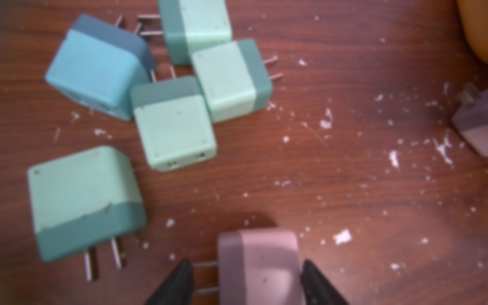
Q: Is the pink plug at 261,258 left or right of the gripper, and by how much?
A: 0.3 inches to the right.
